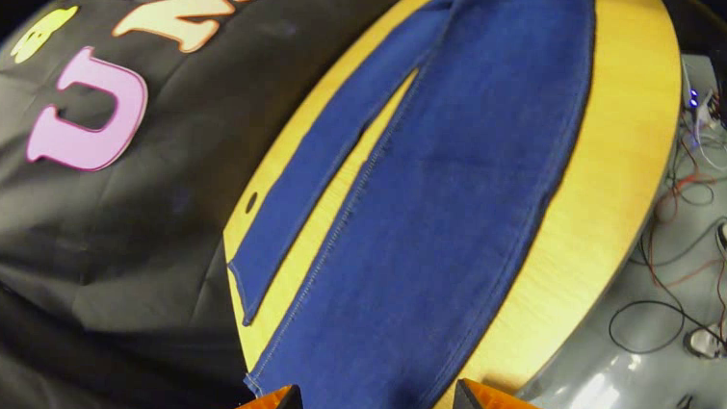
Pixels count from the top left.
distance camera the spot at column 434, row 223
Answer in m. Round it. 0.23
Which one is more distant from the lens: the jeans near column 449, row 191 or the table near column 605, row 191? jeans
What's the z-distance of the spot at column 275, row 163 from the camera in m? Round it. 0.70
Range to the spot at column 276, row 186 in m? Round it. 0.58
How far does the camera sit from the spot at column 385, row 201 in m? Round it. 0.29
What is the distance between the table near column 605, row 191 and the spot at column 403, row 303, measured point to point in m? Round it. 0.17
The spot at column 541, row 181 is how far from the camera in m? Round it. 0.18
